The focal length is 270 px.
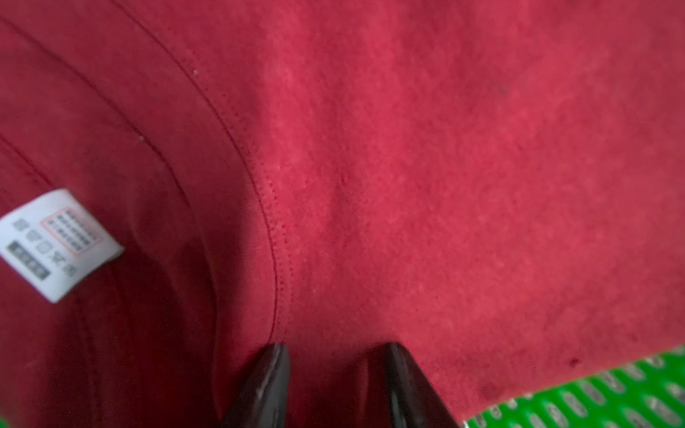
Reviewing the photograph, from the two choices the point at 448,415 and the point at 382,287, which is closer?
the point at 448,415

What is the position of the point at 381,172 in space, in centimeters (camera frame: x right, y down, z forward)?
(1.2, -1.2, 8.5)

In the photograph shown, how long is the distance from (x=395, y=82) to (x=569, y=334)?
102 millimetres

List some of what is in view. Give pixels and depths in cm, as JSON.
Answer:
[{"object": "red tee", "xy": [455, 161], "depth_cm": 8.4}, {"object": "white care label", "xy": [52, 245], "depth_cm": 8.0}]

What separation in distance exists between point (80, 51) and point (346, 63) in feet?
0.265

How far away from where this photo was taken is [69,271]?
8.3 centimetres

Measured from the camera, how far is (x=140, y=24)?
0.254ft

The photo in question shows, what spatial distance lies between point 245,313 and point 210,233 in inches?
1.07

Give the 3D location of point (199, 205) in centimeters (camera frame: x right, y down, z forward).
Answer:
(-4.7, -0.3, 8.7)

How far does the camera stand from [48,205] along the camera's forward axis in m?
0.079

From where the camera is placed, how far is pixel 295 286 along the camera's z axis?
91 mm

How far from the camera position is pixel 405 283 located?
0.091m

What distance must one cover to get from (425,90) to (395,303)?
65mm

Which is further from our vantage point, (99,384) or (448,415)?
(99,384)

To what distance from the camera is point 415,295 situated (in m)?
0.092

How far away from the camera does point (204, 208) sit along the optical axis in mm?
87

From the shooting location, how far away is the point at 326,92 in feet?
0.266
